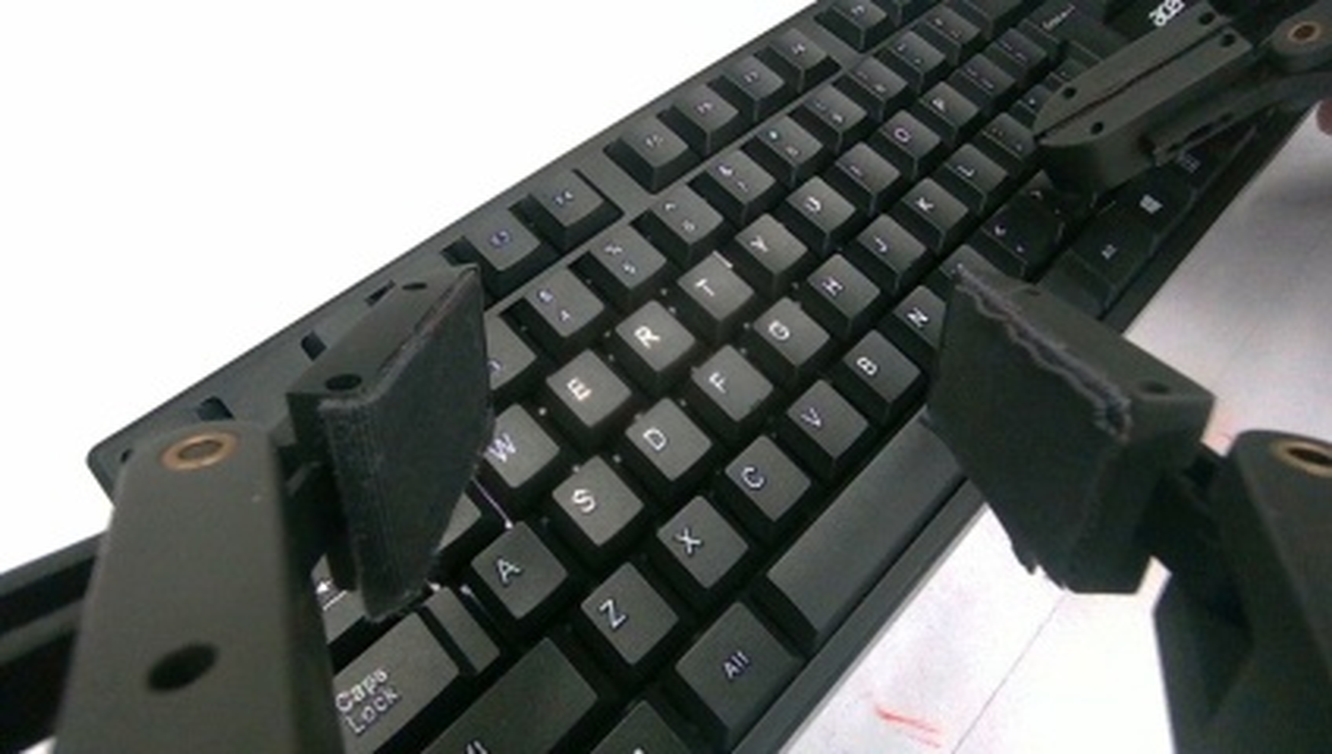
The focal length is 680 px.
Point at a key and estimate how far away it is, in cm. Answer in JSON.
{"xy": [736, 667], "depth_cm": 12.1}
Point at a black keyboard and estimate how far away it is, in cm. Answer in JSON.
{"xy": [717, 501], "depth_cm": 13.7}
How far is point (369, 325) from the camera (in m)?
0.088
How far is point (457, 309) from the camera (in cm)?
9.7
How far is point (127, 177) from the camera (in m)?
0.178
